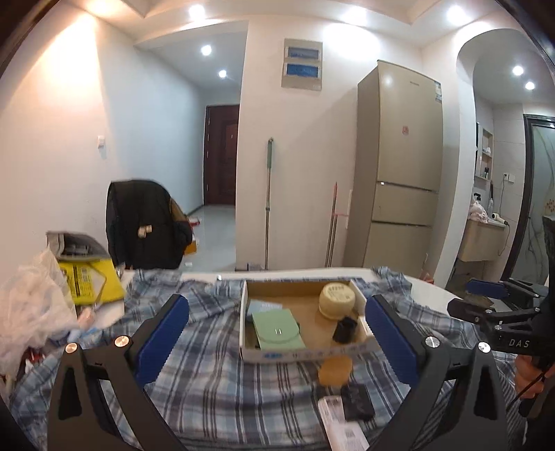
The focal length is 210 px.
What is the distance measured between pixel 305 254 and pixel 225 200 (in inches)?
119.21

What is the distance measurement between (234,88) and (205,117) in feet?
2.83

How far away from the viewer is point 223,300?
429 mm

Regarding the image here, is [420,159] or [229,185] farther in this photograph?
[229,185]

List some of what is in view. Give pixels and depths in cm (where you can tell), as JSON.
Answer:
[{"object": "green pouch", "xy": [278, 330], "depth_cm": 32.8}, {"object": "shallow cardboard box", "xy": [305, 355], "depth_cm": 28.6}, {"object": "yellow bag", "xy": [87, 281]}, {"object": "white strip", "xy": [342, 423]}, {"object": "tan block", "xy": [335, 369], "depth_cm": 24.8}, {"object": "plastic bag", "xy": [28, 305]}]

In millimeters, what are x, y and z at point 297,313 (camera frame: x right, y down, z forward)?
(39, 160, 408)

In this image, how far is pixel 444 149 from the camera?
1.27 metres

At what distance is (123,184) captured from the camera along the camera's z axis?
3.698 ft

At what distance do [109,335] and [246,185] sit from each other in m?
1.54

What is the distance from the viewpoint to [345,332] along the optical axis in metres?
0.32

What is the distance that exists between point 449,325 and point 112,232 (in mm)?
1701

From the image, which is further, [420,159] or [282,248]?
[282,248]

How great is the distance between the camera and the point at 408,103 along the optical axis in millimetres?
972

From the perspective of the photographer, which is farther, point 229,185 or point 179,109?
point 229,185

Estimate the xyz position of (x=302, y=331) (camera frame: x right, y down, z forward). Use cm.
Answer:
(4.6, 17.9, 36.4)

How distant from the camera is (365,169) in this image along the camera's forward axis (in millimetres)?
1342

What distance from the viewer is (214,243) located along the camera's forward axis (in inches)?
103.63

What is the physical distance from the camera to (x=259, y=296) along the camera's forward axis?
451mm
